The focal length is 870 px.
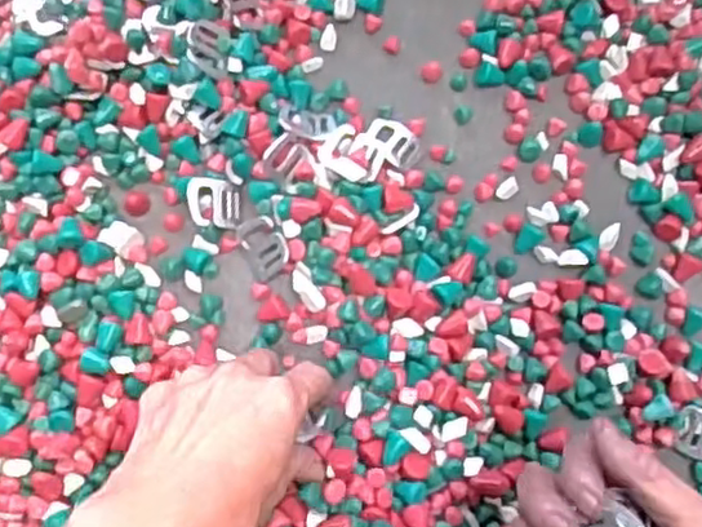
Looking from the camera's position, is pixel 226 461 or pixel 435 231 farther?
pixel 435 231

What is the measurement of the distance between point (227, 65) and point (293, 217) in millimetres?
96

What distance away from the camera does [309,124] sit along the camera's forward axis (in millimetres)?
484

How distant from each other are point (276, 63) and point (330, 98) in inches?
1.44

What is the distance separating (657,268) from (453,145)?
5.12 inches

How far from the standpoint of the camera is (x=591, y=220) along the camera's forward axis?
0.490 m

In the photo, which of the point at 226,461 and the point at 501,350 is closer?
the point at 226,461

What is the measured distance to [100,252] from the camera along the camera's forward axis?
456 millimetres

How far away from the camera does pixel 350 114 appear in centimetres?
48.4

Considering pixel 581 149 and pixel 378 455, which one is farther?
pixel 581 149

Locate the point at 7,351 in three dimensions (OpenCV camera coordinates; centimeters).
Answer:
(-17.8, 4.6, 44.7)

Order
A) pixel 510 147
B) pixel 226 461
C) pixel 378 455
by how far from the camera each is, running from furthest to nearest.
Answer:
pixel 510 147 > pixel 378 455 > pixel 226 461

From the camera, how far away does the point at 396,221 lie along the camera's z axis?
471mm

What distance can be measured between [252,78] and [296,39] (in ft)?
0.116

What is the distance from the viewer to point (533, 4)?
50.1cm

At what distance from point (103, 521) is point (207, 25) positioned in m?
0.271

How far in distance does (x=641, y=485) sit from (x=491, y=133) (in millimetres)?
223

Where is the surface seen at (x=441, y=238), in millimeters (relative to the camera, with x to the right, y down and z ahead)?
(49, -14, 474)

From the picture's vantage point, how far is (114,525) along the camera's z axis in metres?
0.322

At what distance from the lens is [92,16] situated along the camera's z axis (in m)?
0.468

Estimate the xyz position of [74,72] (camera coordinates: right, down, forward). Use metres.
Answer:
(-0.150, -0.103, 0.468)

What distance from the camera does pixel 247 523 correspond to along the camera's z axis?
352 mm

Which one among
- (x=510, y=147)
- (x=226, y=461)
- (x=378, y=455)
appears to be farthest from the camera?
(x=510, y=147)
